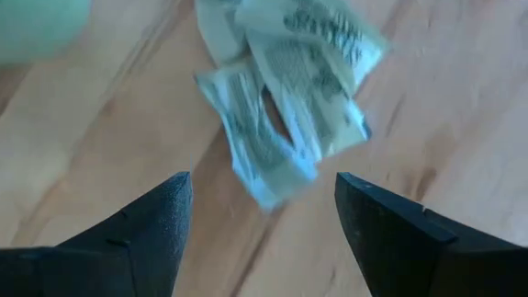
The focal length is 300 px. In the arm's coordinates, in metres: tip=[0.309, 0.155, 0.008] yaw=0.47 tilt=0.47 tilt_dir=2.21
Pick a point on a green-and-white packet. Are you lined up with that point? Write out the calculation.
Green-and-white packet: at (274, 171)
Spot straight below the gripper: (266, 182)
Offset right in the picture ~ 0.003 m
Offset up in the picture ~ 0.004 m
Picture right, in the arm's axes = (cos(yaw), sin(yaw)) = (cos(0.47), sin(0.47)) = (0.892, 0.453)
Picture up, in the arm's axes = (-sin(yaw), cos(yaw)) = (-0.453, 0.892)
Move = offset right * picture right + offset up * picture up = 0.003 * (0.892, 0.453) + 0.004 * (-0.453, 0.892) = (0.001, 0.005) m
Target = tip + move = (0.309, 0.155) + (0.001, 0.005) = (0.310, 0.160) m
Distance to move = sqrt(0.001**2 + 0.005**2) = 0.005 m
Lined up (within 0.02 m)? 0.005 < 0.02, so yes
